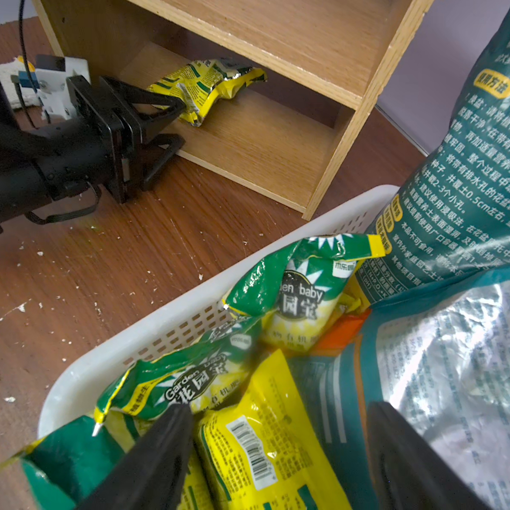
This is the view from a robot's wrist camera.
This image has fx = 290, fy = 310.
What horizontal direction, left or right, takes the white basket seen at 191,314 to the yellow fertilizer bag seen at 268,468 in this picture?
Right.
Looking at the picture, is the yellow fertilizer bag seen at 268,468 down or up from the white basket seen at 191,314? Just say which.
Down.
